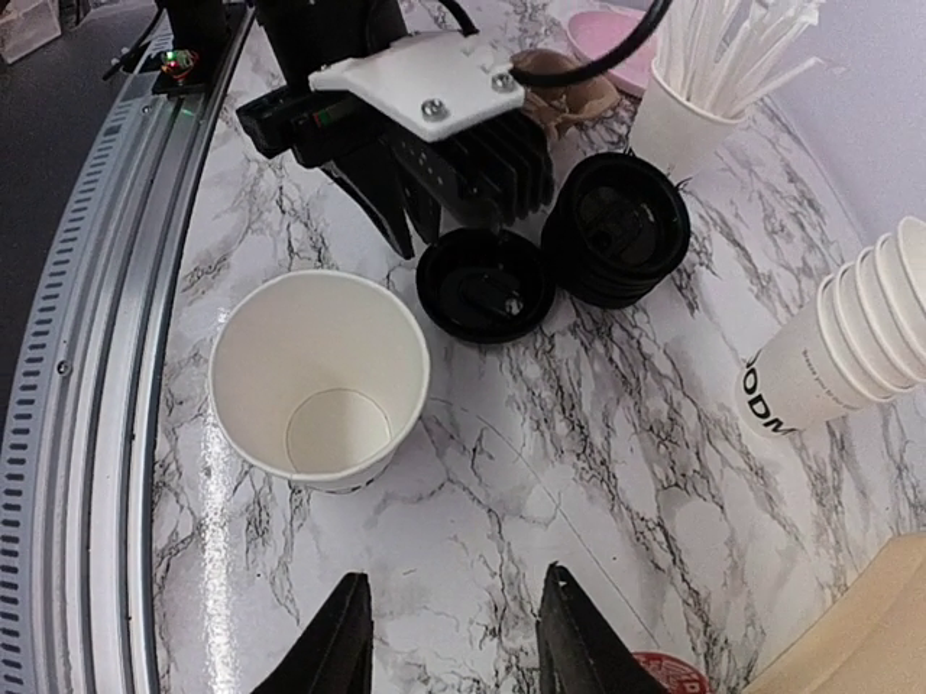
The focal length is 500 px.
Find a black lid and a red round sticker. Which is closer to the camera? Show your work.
Black lid: at (486, 288), depth ~ 33.3 cm
Red round sticker: at (683, 675), depth ~ 19.1 cm
Depths: 19.1 < 33.3
Closer to the camera: red round sticker
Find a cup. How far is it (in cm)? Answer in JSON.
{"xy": [676, 136], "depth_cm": 33.9}
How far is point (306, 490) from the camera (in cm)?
26.6
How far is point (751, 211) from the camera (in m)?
0.429
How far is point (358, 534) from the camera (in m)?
0.260
